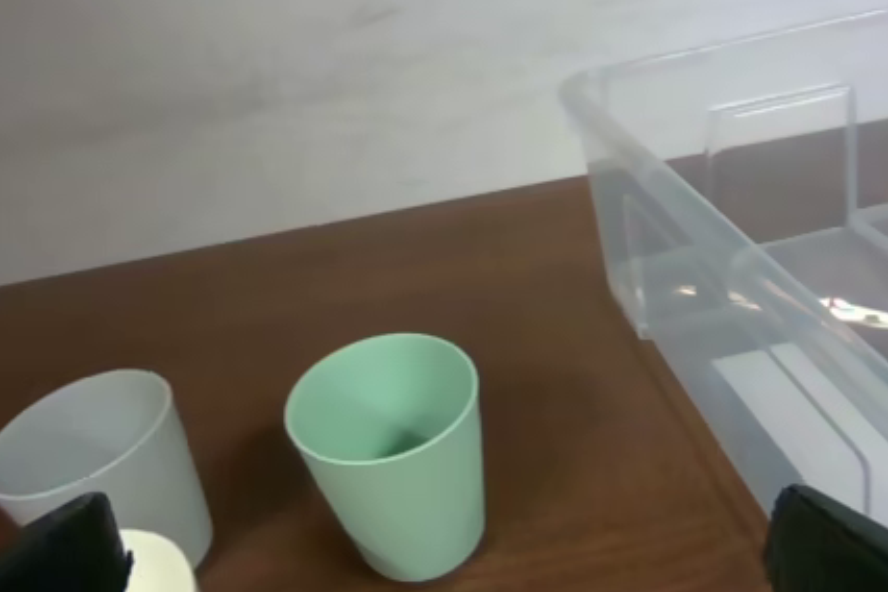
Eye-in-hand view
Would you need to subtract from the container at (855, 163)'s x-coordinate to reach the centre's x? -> yes
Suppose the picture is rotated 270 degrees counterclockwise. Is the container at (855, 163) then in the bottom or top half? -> bottom
